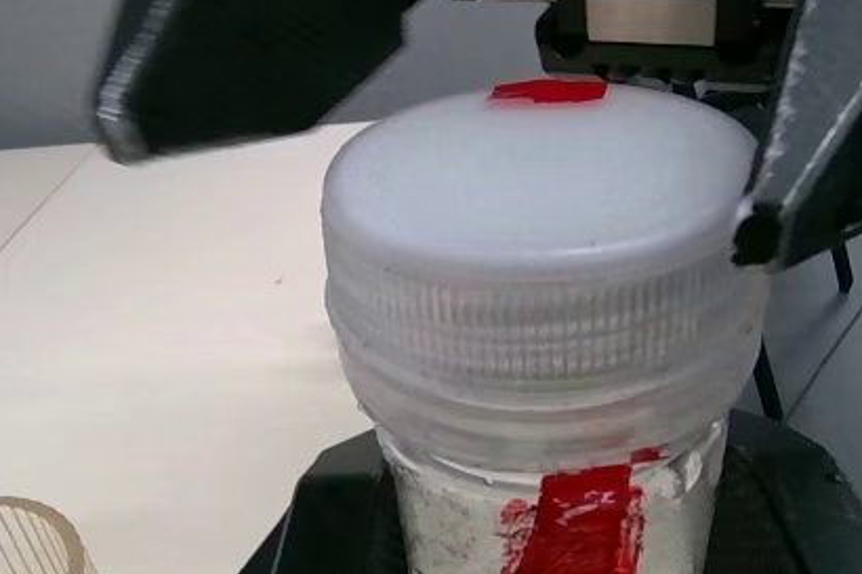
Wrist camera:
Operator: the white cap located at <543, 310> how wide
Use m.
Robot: Approx. 0.031 metres.
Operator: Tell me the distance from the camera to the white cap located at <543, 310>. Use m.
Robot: Approx. 0.057 metres.
